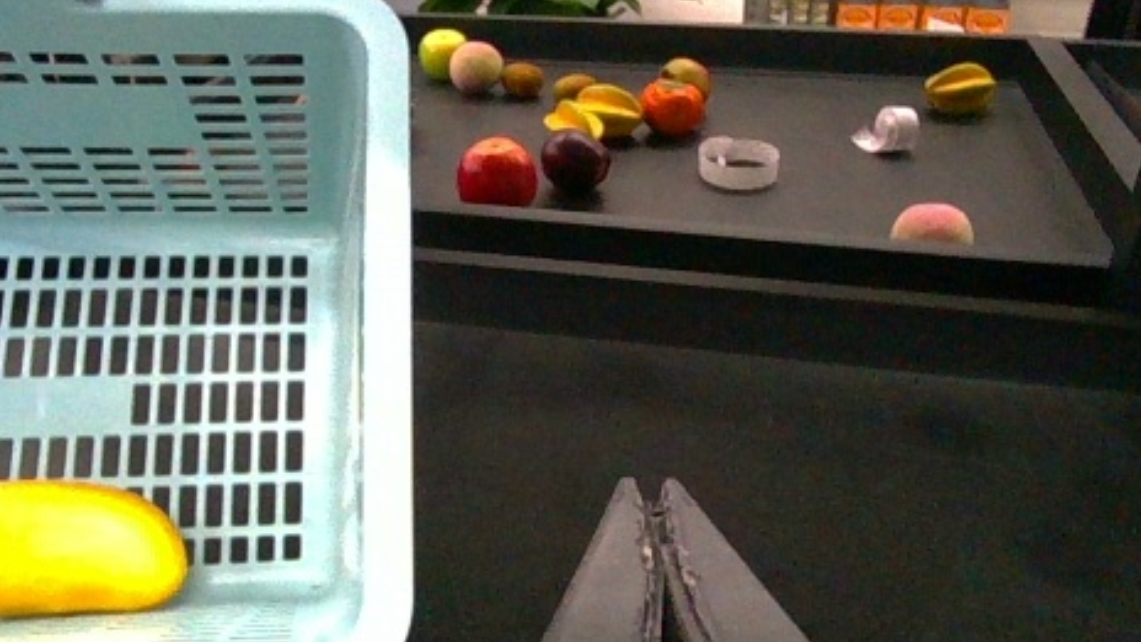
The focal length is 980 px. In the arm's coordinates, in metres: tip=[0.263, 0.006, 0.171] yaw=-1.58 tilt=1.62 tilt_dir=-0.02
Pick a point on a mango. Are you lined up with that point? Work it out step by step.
Mango: pixel (11, 547)
Spot straight below the gripper: below the picture
Gap right in the picture ≈ -0.248 m
Gap up in the picture ≈ 0.246 m
Picture right, in the arm's axes = (cos(yaw), sin(yaw)) = (cos(-1.58), sin(-1.58)) = (-0.009, -1.000)
Picture up, in the arm's axes = (-sin(yaw), cos(yaw)) = (1.000, -0.009)
Move = gap right × picture right + gap up × picture up = -0.248 × (-0.009, -1.000) + 0.246 × (1.000, -0.009) = (0.248, 0.246) m
Goal = tip + move = (0.263, 0.006) + (0.248, 0.246) = (0.511, 0.252) m
Distance to move = √(0.248² + 0.246²) = 0.349 m
Lined up (within 0.02 m)? 0.349 ≥ 0.02, so no
